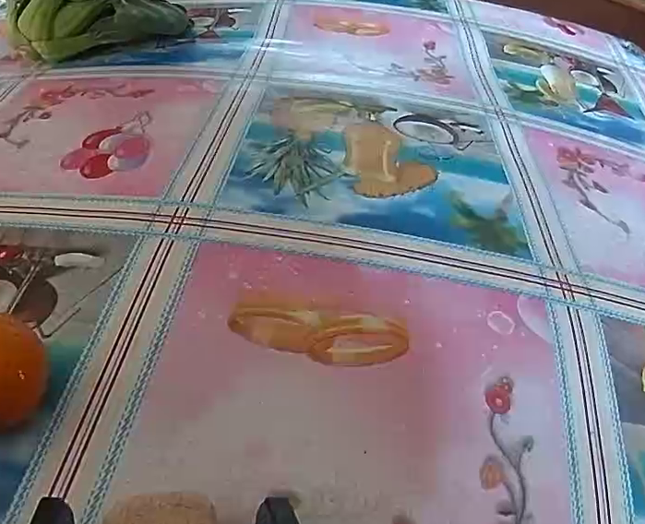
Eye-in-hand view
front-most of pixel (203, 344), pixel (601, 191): pixel (203, 344)
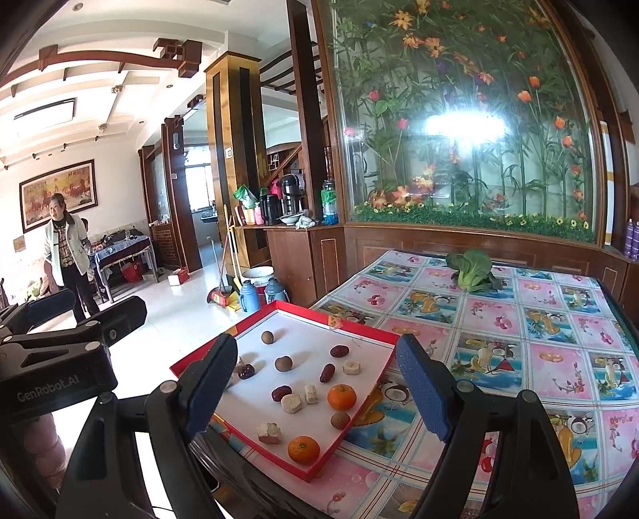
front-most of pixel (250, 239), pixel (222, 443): pixel (222, 443)
